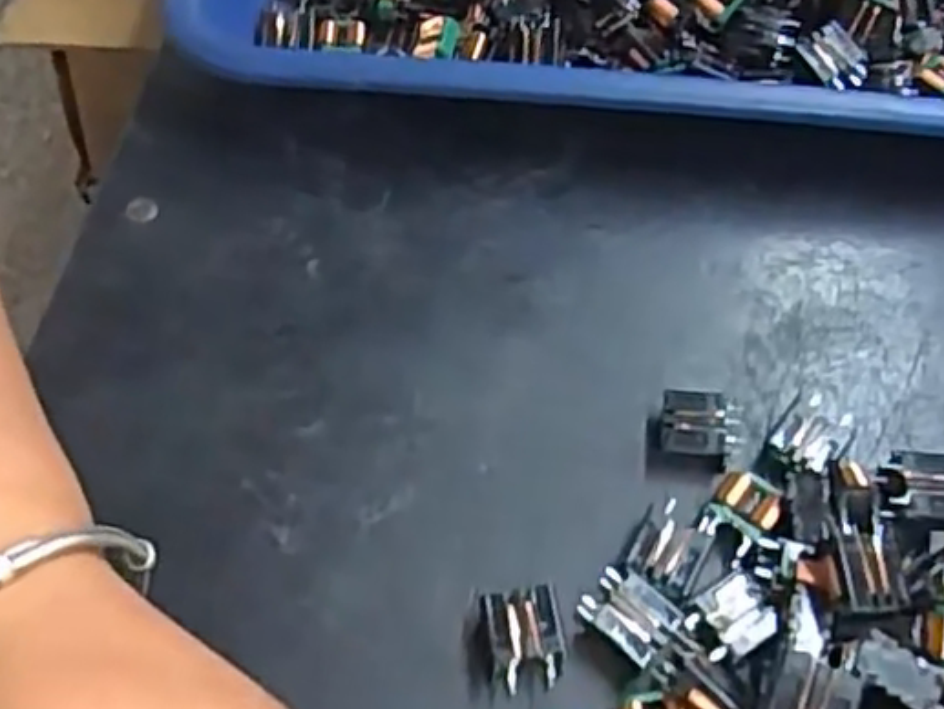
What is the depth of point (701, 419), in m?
0.313
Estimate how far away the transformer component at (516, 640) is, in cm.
28.0
